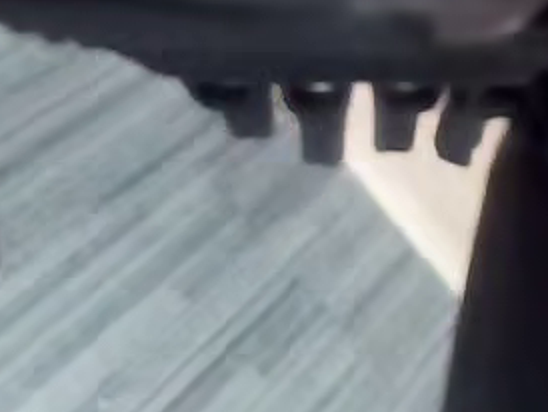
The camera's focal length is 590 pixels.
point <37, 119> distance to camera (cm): 58.4
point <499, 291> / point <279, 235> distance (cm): 56.5
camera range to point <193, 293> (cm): 59.6
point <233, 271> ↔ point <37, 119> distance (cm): 22.6
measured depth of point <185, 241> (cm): 60.0
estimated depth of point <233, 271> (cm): 60.8
